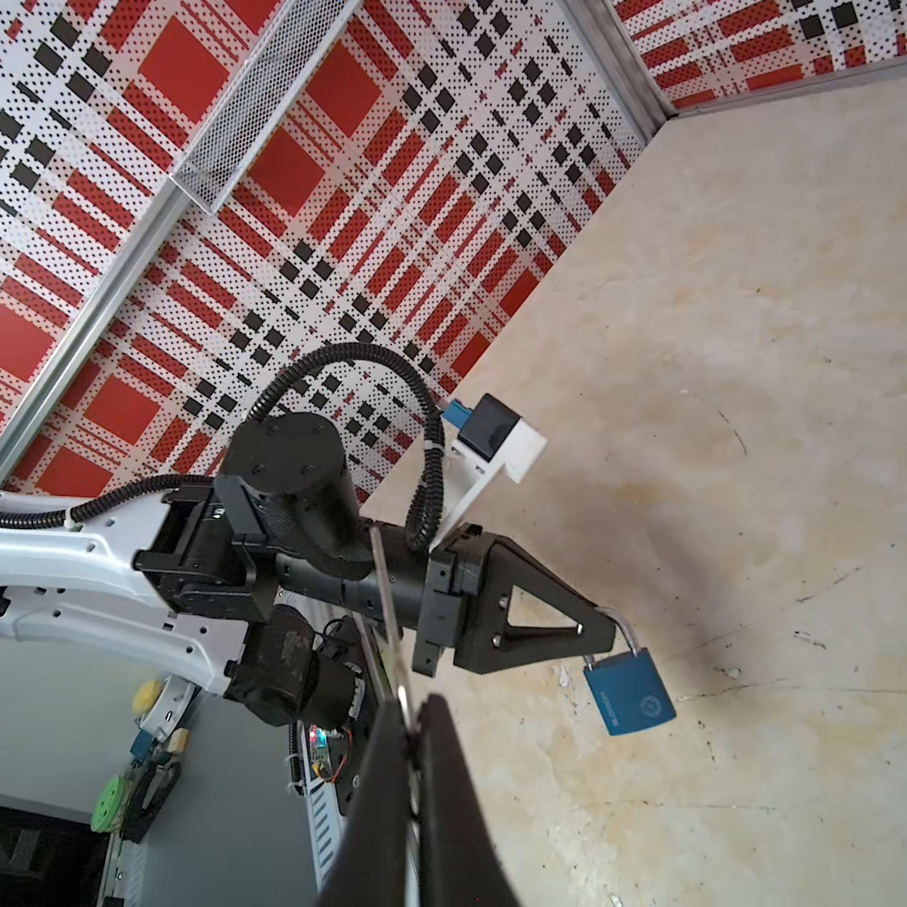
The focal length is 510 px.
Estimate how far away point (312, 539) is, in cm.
28.0
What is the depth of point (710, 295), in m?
0.48
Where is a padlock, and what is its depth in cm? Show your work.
Location: (623, 678)
Opposite edges: (588, 684), (652, 656)
Apparent size = sqrt((652 - 588)**2 + (684 - 656)**2) = 70 px
True size ~ 3.7 cm
Depth = focal length * true size / apparent size = 510 * 3.7 / 70 = 27.0 cm
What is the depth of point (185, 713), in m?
0.82
